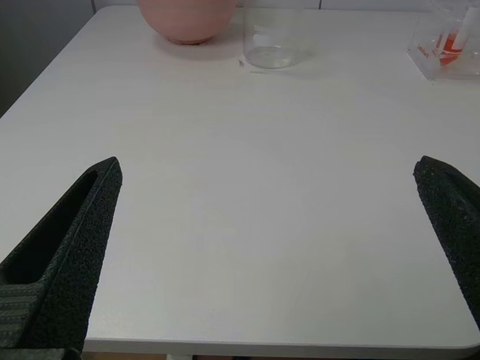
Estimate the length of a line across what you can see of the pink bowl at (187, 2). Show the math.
Real size ≈ 12.6 cm
Opposite edges: (140, 9), (235, 9)
Size in the image = 235 − 140 = 95 px
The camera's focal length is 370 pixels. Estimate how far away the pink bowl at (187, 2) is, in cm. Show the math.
Distance from the camera = focal length × real size / size in the image = 370 × 12.6 / 95 = 49.1 cm
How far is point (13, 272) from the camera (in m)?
0.08
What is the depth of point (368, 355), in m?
0.23
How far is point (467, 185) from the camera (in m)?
0.10
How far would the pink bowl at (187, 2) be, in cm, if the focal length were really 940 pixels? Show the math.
Distance from the camera = focal length × real size / size in the image = 940 × 12.6 / 95 = 124.7 cm
